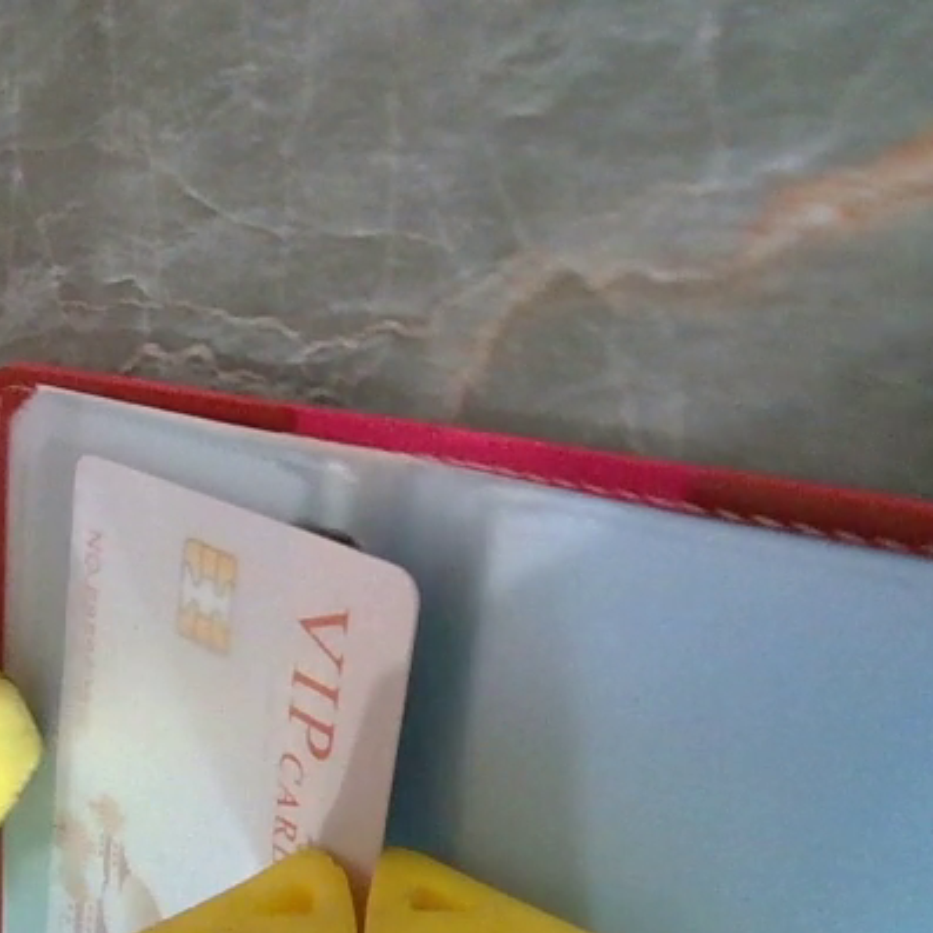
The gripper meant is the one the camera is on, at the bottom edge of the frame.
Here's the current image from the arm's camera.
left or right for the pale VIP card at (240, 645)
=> Left.
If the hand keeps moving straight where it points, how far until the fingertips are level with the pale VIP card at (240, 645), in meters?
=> About 0.015 meters.
